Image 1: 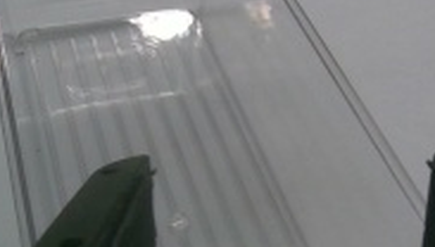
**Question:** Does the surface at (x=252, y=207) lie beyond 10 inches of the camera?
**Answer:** no

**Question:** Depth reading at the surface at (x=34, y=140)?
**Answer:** 8.8 inches

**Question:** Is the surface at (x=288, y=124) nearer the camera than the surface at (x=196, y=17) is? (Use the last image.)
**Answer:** yes

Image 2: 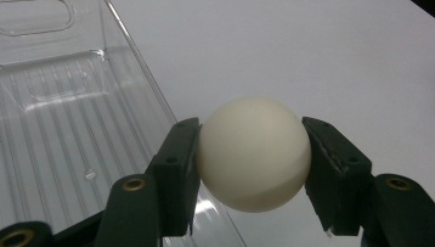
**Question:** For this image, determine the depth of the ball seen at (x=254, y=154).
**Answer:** 2.7 inches

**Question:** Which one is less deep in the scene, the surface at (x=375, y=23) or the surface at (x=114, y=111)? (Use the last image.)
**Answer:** the surface at (x=114, y=111)

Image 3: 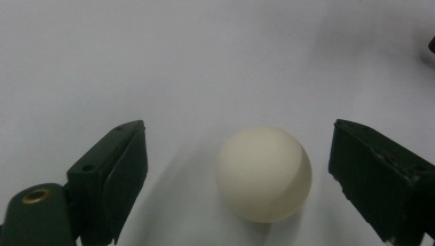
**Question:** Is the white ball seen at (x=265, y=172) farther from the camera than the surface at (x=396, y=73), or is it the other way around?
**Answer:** the surface at (x=396, y=73)

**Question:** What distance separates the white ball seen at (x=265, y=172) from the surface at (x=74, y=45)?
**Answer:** 6.4 inches

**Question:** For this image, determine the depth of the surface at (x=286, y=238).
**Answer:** 4.5 inches

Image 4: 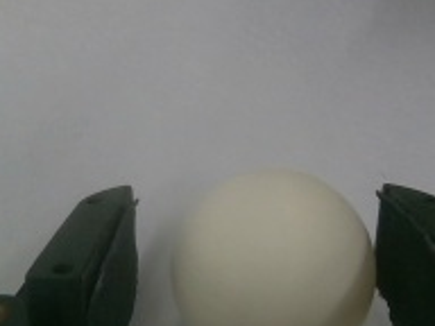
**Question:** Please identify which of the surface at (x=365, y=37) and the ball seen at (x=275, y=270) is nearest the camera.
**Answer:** the ball seen at (x=275, y=270)

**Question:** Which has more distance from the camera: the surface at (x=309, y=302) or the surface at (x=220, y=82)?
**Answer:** the surface at (x=220, y=82)

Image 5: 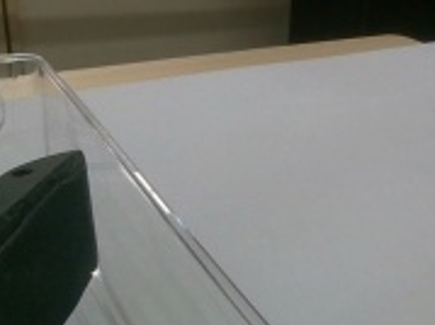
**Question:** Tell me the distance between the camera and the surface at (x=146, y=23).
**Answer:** 66.3 inches

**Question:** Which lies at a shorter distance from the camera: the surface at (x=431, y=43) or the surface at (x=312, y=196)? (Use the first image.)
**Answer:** the surface at (x=312, y=196)

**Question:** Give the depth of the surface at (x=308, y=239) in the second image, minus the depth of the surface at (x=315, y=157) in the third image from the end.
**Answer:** 2.2 inches

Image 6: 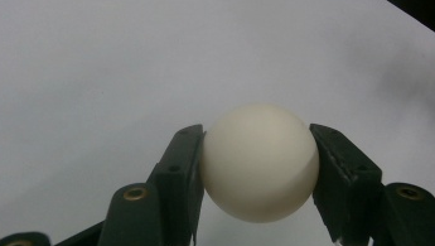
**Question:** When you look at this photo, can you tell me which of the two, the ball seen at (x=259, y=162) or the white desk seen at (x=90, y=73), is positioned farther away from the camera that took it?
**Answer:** the white desk

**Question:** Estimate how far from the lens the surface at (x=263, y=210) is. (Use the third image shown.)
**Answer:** 3.9 inches

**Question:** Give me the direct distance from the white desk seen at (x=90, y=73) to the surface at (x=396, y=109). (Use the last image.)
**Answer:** 11.3 inches

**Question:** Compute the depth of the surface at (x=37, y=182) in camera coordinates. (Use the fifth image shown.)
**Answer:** 3.1 inches

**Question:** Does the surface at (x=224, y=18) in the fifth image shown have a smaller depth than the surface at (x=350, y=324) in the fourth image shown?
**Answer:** no

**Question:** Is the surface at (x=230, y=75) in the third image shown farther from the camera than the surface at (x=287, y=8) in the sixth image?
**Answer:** no

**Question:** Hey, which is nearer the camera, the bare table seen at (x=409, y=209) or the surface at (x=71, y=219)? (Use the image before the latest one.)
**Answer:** the surface at (x=71, y=219)

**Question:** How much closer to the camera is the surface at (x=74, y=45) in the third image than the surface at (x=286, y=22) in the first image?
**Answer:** 4.5 inches

